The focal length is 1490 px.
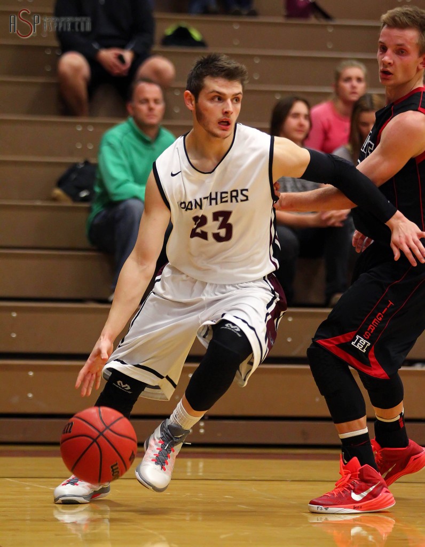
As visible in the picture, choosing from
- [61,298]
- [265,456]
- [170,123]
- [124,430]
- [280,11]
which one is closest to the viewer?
[124,430]

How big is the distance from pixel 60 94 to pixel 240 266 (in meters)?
7.34

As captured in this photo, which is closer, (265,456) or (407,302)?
(407,302)

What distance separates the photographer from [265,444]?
10.0 meters

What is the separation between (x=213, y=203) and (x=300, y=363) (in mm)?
4222

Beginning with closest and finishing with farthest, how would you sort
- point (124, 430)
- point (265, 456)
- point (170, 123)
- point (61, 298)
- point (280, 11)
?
point (124, 430)
point (265, 456)
point (61, 298)
point (170, 123)
point (280, 11)

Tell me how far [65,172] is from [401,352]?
5957 mm

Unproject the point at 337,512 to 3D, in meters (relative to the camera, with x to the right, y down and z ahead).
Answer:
(0.52, 0.99, 6.20)

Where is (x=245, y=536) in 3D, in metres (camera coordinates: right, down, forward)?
(0.12, 0.95, 5.40)

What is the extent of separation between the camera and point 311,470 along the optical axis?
8422mm

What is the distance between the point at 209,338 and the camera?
651 centimetres

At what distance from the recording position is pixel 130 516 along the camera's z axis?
19.8 feet

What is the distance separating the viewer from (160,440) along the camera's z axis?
6.61 metres

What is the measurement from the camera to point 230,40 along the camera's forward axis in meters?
15.1

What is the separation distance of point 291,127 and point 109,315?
15.2 ft

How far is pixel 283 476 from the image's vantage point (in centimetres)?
803

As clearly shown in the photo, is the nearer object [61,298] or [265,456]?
[265,456]

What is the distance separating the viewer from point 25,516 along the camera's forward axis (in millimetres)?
5902

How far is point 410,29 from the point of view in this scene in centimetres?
652

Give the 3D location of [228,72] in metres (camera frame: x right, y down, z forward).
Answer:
(0.07, -0.87, 6.46)

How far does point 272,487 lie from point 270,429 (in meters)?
2.59

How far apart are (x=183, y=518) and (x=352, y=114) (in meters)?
5.04

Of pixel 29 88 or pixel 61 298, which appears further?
pixel 29 88
